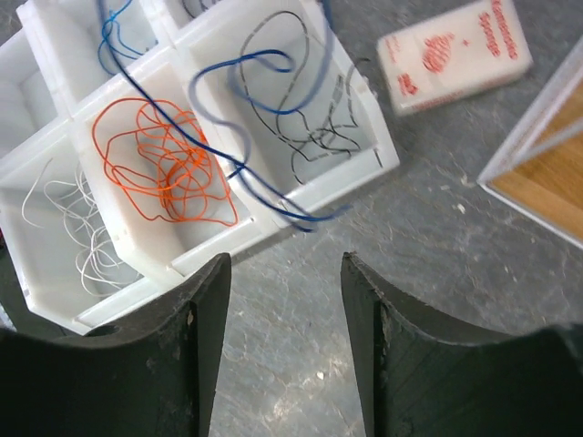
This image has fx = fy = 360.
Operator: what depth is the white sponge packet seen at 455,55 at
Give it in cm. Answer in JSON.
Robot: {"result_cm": 29.8}
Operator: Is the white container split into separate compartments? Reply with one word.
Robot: Yes
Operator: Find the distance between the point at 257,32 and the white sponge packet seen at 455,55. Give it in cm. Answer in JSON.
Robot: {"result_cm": 17.5}
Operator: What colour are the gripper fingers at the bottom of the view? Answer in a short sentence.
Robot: The gripper fingers are black.
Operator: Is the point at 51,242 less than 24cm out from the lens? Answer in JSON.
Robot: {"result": false}
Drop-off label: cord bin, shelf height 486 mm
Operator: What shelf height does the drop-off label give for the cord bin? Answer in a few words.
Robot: 486 mm
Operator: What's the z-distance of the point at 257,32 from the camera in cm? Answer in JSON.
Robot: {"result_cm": 32.3}
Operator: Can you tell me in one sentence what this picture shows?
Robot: A pair of black gripper fingers is seen from above a speckled grey surface, near a divided white container of thin tangled cords, with a pale packet and part of a brown object with a white edge to the right.
